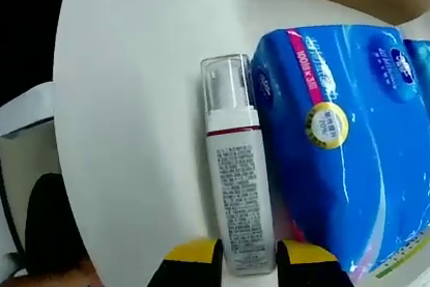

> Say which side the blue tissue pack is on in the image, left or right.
Right
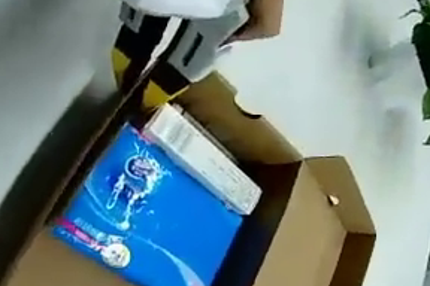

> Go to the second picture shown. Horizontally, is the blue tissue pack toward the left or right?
Left
